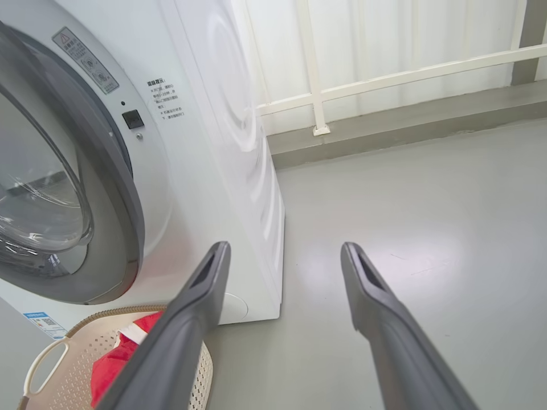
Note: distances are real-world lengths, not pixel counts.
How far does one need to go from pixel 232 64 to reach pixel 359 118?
864 mm

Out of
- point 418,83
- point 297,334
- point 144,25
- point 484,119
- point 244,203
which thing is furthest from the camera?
point 418,83

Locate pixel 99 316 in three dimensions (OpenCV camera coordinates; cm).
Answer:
(-34.4, 22.0, 54.4)

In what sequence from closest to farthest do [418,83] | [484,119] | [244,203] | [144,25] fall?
1. [144,25]
2. [244,203]
3. [484,119]
4. [418,83]

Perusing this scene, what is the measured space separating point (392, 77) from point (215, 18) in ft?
2.821

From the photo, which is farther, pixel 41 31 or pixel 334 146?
pixel 334 146

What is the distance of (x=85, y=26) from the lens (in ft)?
0.962

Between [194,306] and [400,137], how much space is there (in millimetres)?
1165

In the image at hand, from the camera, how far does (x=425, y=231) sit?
68.6 centimetres

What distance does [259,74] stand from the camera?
112.2 centimetres

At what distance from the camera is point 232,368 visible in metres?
0.525

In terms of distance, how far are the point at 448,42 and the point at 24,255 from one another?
1.423 m

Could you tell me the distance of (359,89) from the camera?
3.584ft

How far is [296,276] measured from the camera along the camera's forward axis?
67.7 cm

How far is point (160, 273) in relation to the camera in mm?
501

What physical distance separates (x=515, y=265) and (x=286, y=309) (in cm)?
47.6

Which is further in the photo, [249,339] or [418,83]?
[418,83]

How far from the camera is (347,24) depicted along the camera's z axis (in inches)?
40.80

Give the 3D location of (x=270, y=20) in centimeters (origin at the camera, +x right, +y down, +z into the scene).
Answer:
(-1.3, -68.7, 102.1)

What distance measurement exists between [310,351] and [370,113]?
41.97 inches

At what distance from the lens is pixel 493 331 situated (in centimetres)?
46.3

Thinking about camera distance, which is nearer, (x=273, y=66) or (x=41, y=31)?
(x=41, y=31)

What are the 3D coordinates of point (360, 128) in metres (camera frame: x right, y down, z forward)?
(0.351, -0.312, 1.142)
